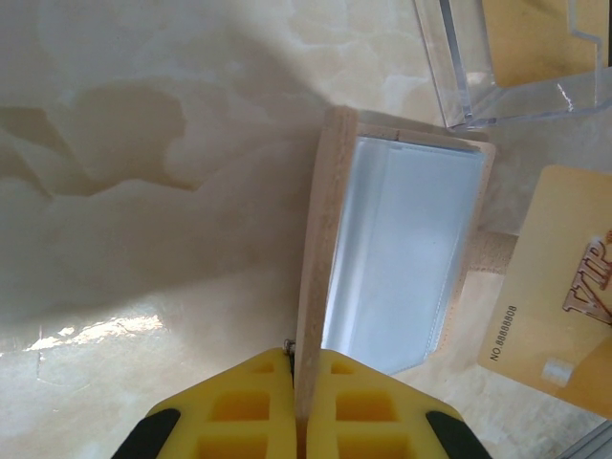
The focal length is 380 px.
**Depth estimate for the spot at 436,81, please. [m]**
0.142 m.

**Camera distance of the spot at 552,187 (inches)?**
5.4 in.

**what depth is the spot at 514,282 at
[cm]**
14.6 cm.

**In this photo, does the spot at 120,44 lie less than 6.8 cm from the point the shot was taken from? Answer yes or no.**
No.

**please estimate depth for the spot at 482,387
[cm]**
23.9 cm.

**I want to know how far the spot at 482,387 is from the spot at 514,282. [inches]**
5.0 in.

